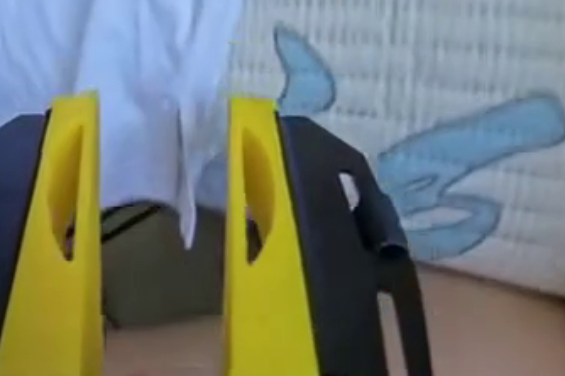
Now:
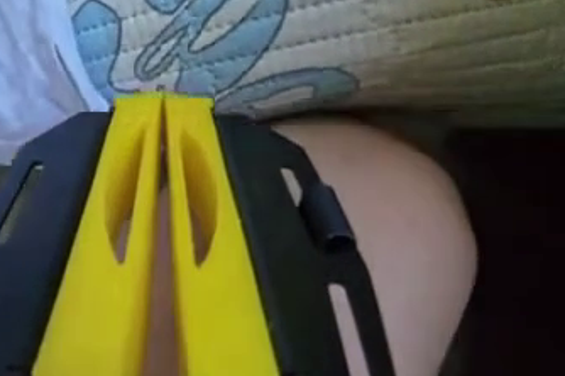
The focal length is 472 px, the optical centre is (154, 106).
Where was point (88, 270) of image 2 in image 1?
moved
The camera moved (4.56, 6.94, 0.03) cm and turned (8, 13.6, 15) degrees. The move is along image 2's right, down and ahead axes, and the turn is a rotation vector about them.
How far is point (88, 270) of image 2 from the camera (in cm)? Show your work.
Same point in image 1: it moved, so can't triangulate
Depth: about 7.4 cm
